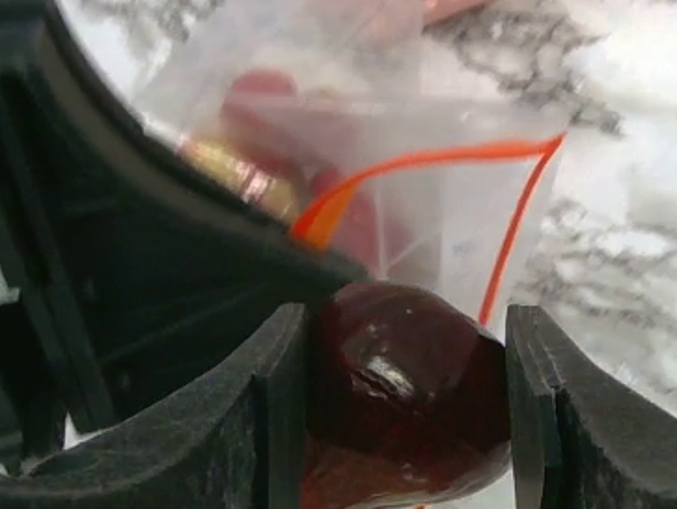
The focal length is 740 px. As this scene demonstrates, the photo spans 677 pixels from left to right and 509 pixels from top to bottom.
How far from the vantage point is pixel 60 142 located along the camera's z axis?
6.34 inches

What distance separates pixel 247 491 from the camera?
10.1 centimetres

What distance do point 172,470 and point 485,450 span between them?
77 millimetres

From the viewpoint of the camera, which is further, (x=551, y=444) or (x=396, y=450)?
(x=396, y=450)

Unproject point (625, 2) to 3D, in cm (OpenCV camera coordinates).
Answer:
(15.0, -13.2, 36.4)

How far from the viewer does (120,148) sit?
0.17 m

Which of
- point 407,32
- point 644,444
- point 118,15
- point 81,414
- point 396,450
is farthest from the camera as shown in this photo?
point 118,15

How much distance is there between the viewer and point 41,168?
16.1 cm

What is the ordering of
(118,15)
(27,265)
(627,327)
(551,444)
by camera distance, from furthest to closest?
(118,15) > (627,327) > (27,265) > (551,444)

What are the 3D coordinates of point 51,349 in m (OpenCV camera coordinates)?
(-0.065, 0.022, 0.179)

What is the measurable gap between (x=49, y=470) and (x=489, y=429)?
8.2 cm

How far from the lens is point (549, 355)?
0.11m

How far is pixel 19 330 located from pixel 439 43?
284mm

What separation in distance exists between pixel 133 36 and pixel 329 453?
0.38m

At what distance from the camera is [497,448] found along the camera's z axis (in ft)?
0.45

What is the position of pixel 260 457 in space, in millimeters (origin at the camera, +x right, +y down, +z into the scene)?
(-11, 29, 108)

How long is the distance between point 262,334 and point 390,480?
0.04 meters

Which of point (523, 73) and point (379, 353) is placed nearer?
point (379, 353)

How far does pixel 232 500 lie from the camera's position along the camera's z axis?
9.4 cm

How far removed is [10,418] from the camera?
17.4 centimetres

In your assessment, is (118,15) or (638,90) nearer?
(638,90)

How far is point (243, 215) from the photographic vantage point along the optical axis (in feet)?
0.67

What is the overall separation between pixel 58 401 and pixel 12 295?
3.8cm
